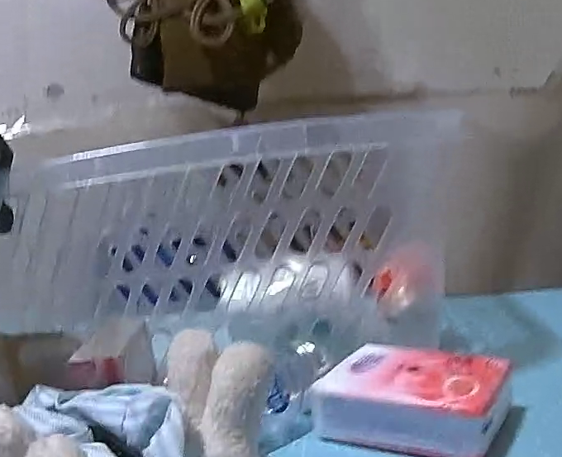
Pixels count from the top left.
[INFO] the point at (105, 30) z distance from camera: 1.13 m
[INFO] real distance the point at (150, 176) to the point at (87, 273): 0.06 m
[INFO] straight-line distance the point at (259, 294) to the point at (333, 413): 0.08 m
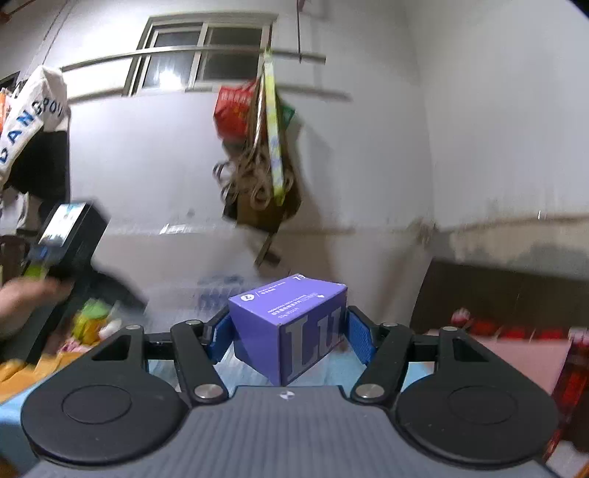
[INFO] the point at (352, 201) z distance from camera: 1.25 m
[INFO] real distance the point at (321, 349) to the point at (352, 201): 1.19 m
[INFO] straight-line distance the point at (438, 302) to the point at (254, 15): 1.83 m
